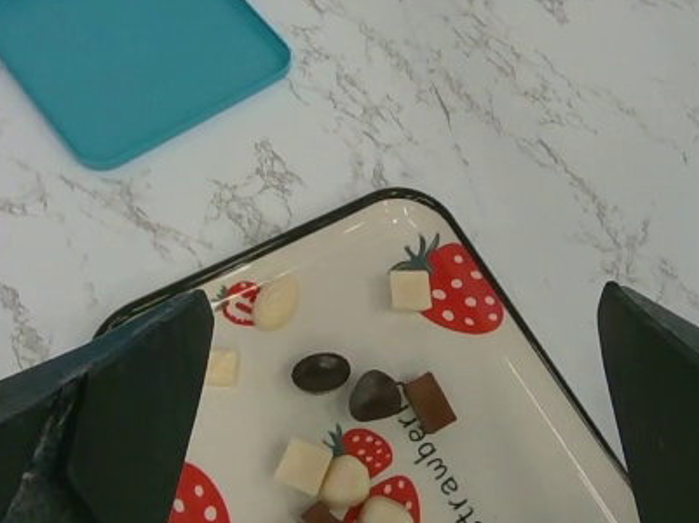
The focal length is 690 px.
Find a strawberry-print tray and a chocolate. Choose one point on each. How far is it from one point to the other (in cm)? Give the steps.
Strawberry-print tray: pixel (516, 494), depth: about 43.7 cm
Chocolate: pixel (427, 401), depth: about 43.7 cm
Offset in the image plane: about 8.3 cm
Depth offset = 43.7 - 43.7 = 0.0 cm
Straight-line distance = sqrt(offset in the image plane^2 + depth offset^2) = sqrt(8.3^2 + 0.0^2) = 8.3 cm
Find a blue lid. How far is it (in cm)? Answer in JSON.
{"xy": [129, 40], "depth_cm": 53.4}
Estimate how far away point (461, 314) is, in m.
0.485
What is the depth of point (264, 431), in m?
0.422
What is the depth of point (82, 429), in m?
0.091
